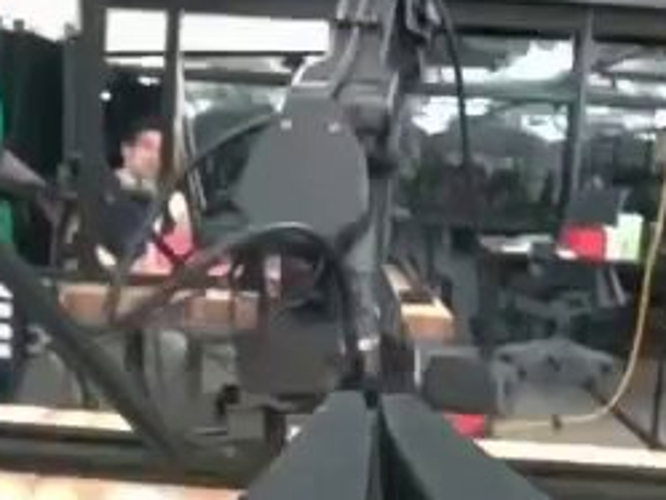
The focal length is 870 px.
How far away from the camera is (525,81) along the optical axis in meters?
4.27

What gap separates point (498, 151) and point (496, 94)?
0.879ft

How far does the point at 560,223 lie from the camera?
435.3 centimetres

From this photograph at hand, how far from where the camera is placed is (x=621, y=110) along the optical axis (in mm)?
4350

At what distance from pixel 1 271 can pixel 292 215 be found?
0.37 m

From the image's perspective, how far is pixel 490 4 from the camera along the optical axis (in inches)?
165.29

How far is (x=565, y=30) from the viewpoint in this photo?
14.004 ft

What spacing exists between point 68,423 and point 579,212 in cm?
386.4

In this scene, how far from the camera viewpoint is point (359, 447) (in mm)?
86

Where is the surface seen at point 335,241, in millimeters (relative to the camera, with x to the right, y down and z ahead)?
(1, -3, 421)

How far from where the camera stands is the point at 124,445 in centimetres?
72.8

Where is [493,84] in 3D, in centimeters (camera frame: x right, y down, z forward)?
(76.5, -79.1, 423.9)

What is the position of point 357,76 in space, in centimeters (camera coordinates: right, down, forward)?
(1.2, -9.3, 47.4)

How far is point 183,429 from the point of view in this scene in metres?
0.71

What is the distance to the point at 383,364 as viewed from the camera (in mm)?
465
